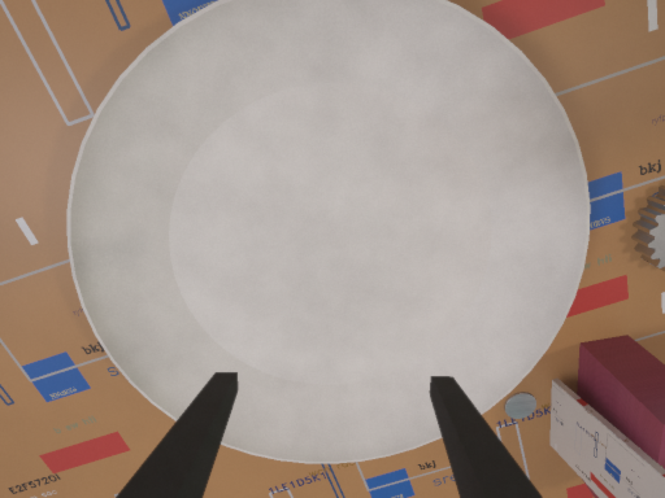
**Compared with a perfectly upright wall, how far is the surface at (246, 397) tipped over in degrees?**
62 deg.

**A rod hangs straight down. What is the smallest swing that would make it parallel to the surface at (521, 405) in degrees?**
90 deg.

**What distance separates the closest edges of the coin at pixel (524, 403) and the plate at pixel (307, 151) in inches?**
1.6 in.

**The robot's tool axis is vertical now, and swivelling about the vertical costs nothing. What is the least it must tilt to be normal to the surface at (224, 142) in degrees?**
0 deg.

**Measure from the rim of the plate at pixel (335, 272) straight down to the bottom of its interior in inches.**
1.0 in.

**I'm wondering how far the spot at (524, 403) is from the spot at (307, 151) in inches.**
8.6 in.

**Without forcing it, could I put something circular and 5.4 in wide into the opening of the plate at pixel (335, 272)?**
Yes.

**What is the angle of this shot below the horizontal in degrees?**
68 deg.

